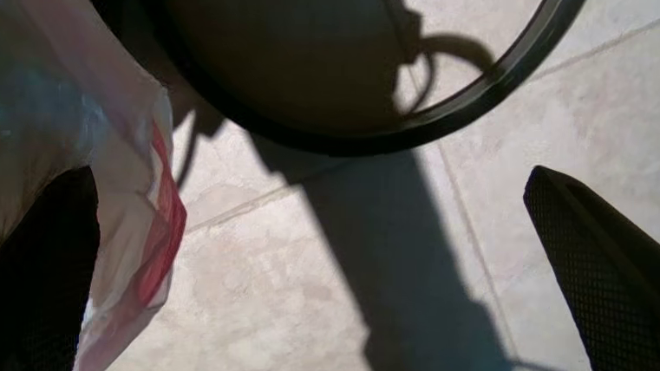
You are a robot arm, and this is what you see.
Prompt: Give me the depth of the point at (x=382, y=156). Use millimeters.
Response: 372 mm

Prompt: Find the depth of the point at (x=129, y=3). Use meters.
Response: 0.317 m

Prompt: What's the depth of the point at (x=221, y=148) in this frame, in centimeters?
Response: 35.9 cm

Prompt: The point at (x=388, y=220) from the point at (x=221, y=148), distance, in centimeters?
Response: 12.5 cm

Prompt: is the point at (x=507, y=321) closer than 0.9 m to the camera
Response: yes

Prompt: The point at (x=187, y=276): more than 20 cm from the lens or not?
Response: yes

